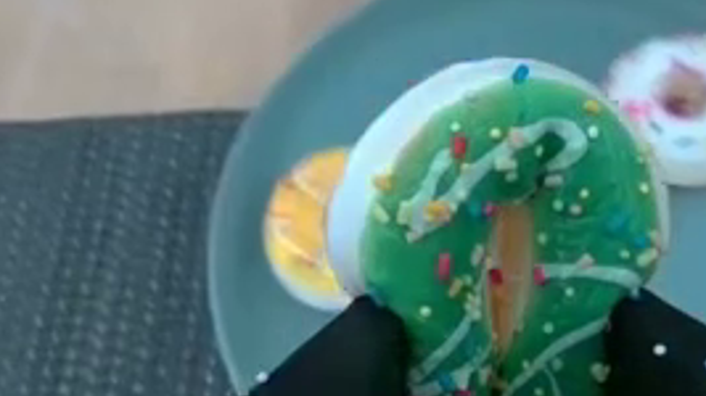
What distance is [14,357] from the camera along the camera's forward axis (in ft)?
0.867

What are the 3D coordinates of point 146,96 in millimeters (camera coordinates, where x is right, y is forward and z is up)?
(-70, 296, 35)

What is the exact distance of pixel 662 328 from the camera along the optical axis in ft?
0.290

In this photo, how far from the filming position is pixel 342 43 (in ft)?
0.872

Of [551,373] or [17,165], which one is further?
[17,165]

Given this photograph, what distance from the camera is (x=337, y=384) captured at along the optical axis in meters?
0.078

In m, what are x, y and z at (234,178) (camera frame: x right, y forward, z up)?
(-0.034, 0.252, 0.006)

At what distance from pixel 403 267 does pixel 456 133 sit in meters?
0.016

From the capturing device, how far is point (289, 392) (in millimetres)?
77

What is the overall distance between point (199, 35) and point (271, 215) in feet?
0.293

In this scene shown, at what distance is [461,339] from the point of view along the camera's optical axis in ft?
0.312

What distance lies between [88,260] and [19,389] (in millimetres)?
42

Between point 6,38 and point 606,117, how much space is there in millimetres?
279

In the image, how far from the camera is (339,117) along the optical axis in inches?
10.21

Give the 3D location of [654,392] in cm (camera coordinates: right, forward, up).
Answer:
(3.0, 8.4, -1.9)

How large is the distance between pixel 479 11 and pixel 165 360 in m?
0.142

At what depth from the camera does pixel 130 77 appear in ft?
0.986

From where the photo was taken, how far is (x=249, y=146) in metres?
0.255

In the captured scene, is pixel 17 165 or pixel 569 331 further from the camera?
pixel 17 165
